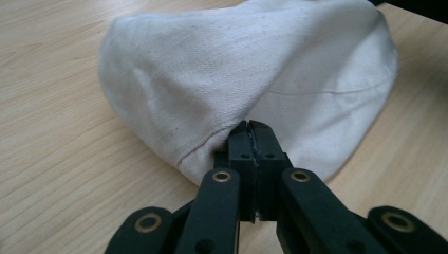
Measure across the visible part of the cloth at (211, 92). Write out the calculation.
Actual size: about 22.8 cm
Edges: (105, 96), (391, 86)
Size in pixels = sqrt((391 - 105)^2 + (96 - 86)^2) = 286 px
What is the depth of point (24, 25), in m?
0.268
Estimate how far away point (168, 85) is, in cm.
9.9
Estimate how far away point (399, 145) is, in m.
0.173
